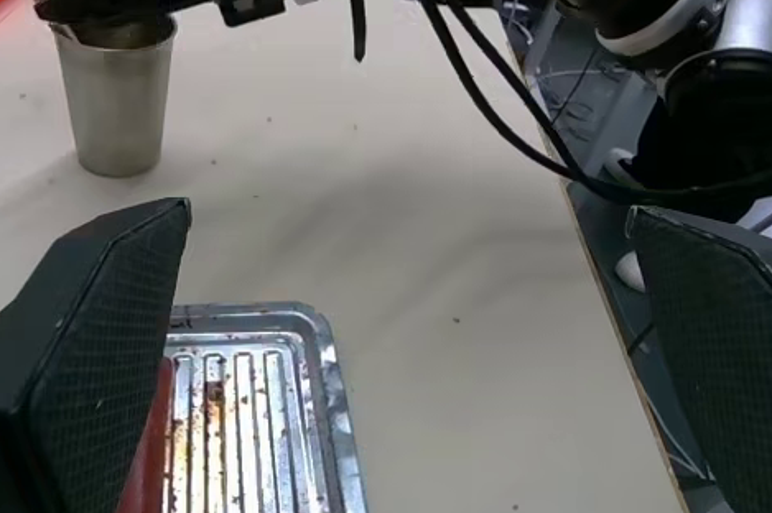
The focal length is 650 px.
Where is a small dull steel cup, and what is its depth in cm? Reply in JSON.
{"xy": [116, 66], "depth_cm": 31.0}
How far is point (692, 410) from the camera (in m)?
0.084
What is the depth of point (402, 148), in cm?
43.1
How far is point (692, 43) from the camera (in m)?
0.310
